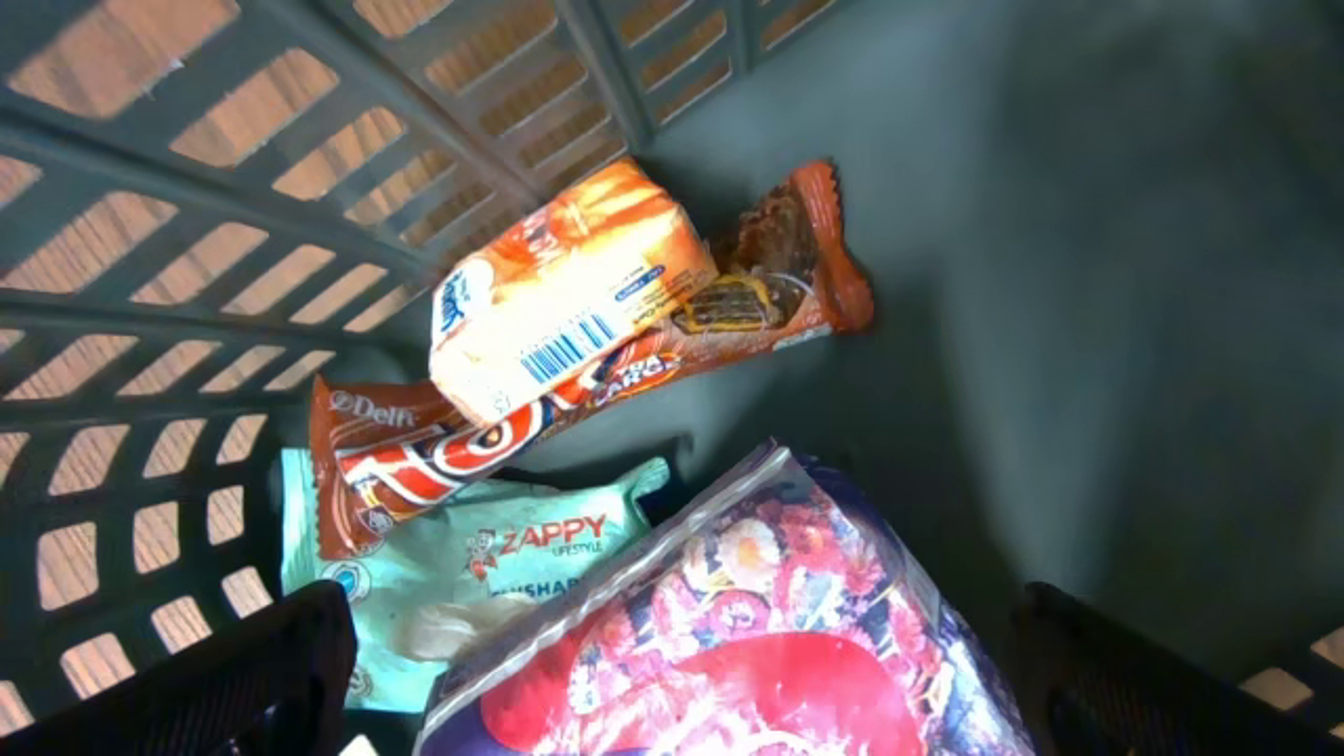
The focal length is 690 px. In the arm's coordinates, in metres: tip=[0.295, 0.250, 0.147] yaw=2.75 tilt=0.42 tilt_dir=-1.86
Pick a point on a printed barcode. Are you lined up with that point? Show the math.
Printed barcode: pixel (580, 339)
Where the gripper would land: (683, 512)
Offset right in the image ≈ -0.027 m
Offset up in the image ≈ 0.042 m
Image right, in the arm's axes = (cos(yaw), sin(yaw)) = (cos(2.75), sin(2.75)) = (-0.924, 0.382)
Image up, in the arm's axes = (-sin(yaw), cos(yaw)) = (-0.382, -0.924)
Move = offset right · image right + offset up · image up = -0.027 · (-0.924, 0.382) + 0.042 · (-0.382, -0.924) = (0.009, -0.049) m
Goal = tip + move = (0.295, 0.250) + (0.009, -0.049) = (0.304, 0.201) m
Length of the move = √(0.009² + (-0.049)²) = 0.050 m
Lined up (within 0.02 m)? 0.050 ≥ 0.02, so no
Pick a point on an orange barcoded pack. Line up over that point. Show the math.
Orange barcoded pack: pixel (599, 263)
Where the gripper would land: (683, 512)
Offset right in the image ≈ -0.022 m
Offset up in the image ≈ 0.060 m
Image right, in the arm's axes = (cos(yaw), sin(yaw)) = (cos(2.75), sin(2.75)) = (-0.924, 0.382)
Image up, in the arm's axes = (-sin(yaw), cos(yaw)) = (-0.382, -0.924)
Move = offset right · image right + offset up · image up = -0.022 · (-0.924, 0.382) + 0.060 · (-0.382, -0.924) = (-0.003, -0.064) m
Goal = tip + move = (0.295, 0.250) + (-0.003, -0.064) = (0.292, 0.186) m
Length of the move = √((-0.003)² + (-0.064)²) = 0.064 m
Lined up before the move (within 0.02 m)? 0.064 ≥ 0.02, so no
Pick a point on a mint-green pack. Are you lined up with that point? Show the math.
Mint-green pack: pixel (496, 553)
Where the gripper would land: (683, 512)
Offset right in the image ≈ -0.055 m
Offset up in the image ≈ -0.021 m
Image right, in the arm's axes = (cos(yaw), sin(yaw)) = (cos(2.75), sin(2.75)) = (-0.924, 0.382)
Image up, in the arm's axes = (-sin(yaw), cos(yaw)) = (-0.382, -0.924)
Move = offset right · image right + offset up · image up = -0.055 · (-0.924, 0.382) + (-0.021) · (-0.382, -0.924) = (0.059, -0.002) m
Goal = tip + move = (0.295, 0.250) + (0.059, -0.002) = (0.354, 0.248) m
Length of the move = √(0.059² + (-0.002)²) = 0.059 m
Lined up (within 0.02 m)? 0.059 ≥ 0.02, so no
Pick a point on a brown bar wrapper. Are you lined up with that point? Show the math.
Brown bar wrapper: pixel (400, 448)
Where the gripper would land: (683, 512)
Offset right in the image ≈ -0.076 m
Offset up in the image ≈ 0.012 m
Image right, in the arm's axes = (cos(yaw), sin(yaw)) = (cos(2.75), sin(2.75)) = (-0.924, 0.382)
Image up, in the arm's axes = (-sin(yaw), cos(yaw)) = (-0.382, -0.924)
Move = offset right · image right + offset up · image up = -0.076 · (-0.924, 0.382) + 0.012 · (-0.382, -0.924) = (0.066, -0.040) m
Goal = tip + move = (0.295, 0.250) + (0.066, -0.040) = (0.361, 0.210) m
Length of the move = √(0.066² + (-0.040)²) = 0.077 m
Lined up (within 0.02 m)? 0.077 ≥ 0.02, so no
